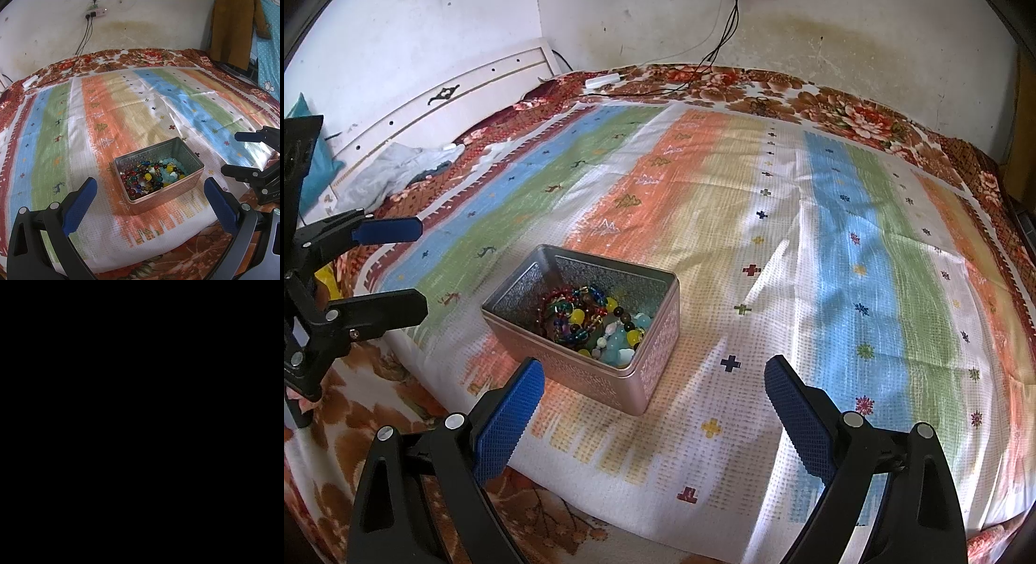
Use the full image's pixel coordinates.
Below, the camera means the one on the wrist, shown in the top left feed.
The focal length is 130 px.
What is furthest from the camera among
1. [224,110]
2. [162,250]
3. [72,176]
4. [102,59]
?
[102,59]

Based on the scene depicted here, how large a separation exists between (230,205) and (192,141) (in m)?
0.281

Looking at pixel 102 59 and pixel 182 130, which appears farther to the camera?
pixel 102 59

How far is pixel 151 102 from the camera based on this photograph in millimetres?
479

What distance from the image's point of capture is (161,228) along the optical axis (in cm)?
19.3

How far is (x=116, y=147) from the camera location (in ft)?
1.079

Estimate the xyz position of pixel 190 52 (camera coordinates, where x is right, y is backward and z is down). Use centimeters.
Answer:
(45.8, -99.7, -83.5)

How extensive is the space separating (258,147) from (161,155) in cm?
37.6

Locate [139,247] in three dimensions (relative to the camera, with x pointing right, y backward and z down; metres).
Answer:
(-0.006, -0.168, 0.180)

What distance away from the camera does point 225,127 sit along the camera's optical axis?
0.398 meters

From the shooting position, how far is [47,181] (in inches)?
9.60

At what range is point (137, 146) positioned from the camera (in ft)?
1.088

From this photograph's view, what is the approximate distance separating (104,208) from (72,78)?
76.0cm

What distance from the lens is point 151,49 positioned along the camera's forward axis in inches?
38.00

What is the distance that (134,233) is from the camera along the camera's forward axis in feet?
0.615

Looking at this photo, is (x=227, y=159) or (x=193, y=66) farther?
(x=193, y=66)

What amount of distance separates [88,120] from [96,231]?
32.6 cm
